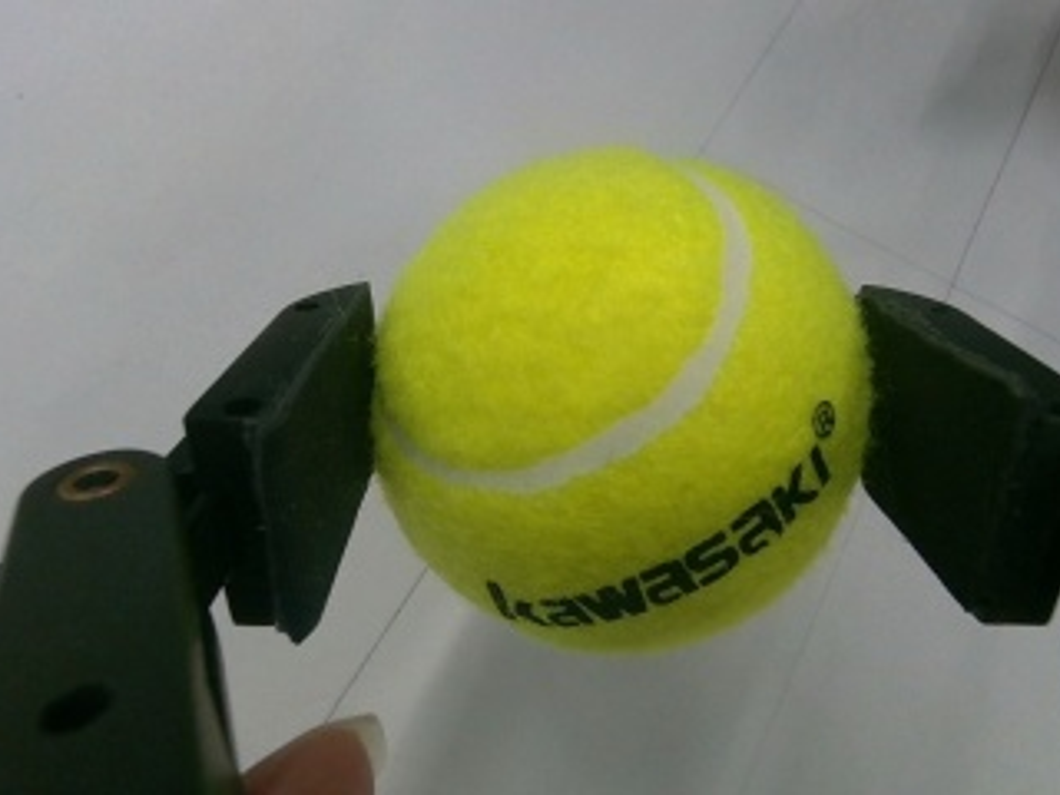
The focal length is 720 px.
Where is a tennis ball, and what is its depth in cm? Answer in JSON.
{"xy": [621, 405], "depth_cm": 6.3}
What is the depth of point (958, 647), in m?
0.186
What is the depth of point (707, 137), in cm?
24.6
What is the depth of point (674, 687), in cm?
17.5
